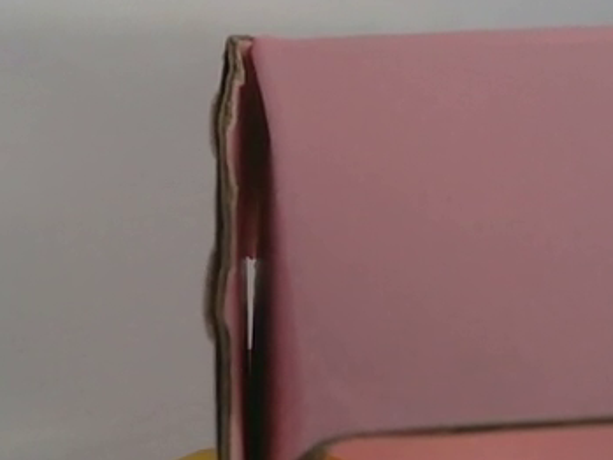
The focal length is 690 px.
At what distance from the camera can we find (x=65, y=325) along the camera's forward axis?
21.2 centimetres

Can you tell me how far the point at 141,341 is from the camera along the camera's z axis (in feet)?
0.723

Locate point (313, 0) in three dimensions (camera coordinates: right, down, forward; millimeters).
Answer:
(3, -108, 327)

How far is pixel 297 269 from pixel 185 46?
233 mm

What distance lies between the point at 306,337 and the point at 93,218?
0.183 meters

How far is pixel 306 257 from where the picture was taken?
0.233 ft

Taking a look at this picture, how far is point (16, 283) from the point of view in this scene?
0.211m

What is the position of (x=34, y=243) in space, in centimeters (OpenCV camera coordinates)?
(-9.0, 0.4, 22.0)

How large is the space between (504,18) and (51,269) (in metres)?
0.279

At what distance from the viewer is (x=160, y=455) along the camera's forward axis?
8.16 inches

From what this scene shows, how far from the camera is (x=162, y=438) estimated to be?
0.209 meters

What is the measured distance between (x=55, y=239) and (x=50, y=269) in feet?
0.036

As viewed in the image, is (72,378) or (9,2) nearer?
(72,378)

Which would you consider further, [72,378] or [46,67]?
[46,67]

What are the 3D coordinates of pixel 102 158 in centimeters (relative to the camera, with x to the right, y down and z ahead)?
(-7.4, -2.6, 24.4)

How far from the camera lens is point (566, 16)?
40.6 centimetres

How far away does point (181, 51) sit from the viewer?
281mm

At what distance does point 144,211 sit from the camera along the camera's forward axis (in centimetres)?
24.2

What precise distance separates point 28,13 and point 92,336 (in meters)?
0.133

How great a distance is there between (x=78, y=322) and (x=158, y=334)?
1.05 inches
